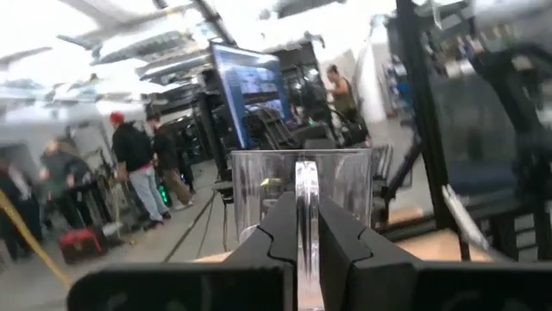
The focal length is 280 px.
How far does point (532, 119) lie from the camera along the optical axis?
661 millimetres

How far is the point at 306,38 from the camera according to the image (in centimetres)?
463.3

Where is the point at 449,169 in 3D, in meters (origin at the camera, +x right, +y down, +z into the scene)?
(0.418, 0.028, 0.675)

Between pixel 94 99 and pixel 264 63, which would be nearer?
pixel 264 63

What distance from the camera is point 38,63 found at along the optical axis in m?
4.146

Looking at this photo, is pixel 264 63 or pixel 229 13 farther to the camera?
pixel 229 13

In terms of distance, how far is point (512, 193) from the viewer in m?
0.746

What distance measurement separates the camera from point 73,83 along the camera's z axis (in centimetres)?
462.2

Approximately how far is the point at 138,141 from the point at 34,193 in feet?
6.279

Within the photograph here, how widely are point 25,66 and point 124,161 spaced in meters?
2.051

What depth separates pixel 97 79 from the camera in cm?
478.3

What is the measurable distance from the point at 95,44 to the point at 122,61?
0.569m

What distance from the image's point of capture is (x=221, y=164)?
1236 mm

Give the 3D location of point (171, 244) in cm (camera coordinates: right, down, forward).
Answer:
(-137.3, 109.6, 356.5)

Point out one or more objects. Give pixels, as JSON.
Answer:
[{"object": "thin upright clear strip", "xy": [307, 199]}]

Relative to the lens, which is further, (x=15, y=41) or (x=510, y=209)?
(x=15, y=41)

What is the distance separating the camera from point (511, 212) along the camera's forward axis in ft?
2.216

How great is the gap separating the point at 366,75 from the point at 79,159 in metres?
4.827
